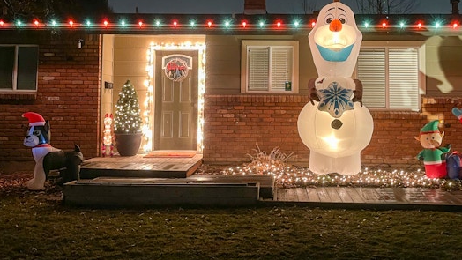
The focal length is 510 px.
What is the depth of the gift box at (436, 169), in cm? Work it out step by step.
Endpoints: (424, 169), (446, 169)
Physical size ≈ 37.8 cm
Apparent size = 446 - 424 = 22 px
Depth = focal length * physical size / apparent size = 510 * 37.8 / 22 = 876.3 cm
